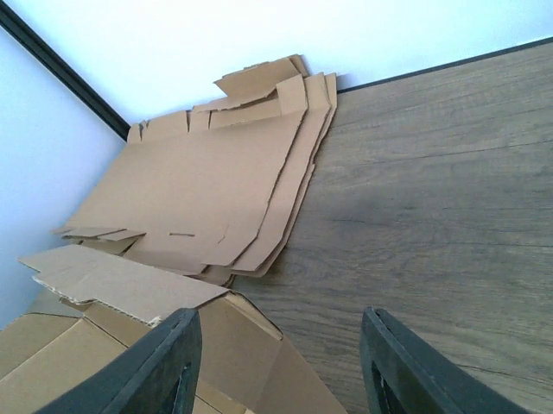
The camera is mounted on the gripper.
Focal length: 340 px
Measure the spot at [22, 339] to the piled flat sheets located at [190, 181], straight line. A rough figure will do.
448 millimeters

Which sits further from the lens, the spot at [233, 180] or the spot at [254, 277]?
the spot at [233, 180]

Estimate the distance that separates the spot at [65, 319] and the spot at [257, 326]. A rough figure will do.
137 millimeters

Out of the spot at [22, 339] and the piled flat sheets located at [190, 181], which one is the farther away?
the piled flat sheets located at [190, 181]

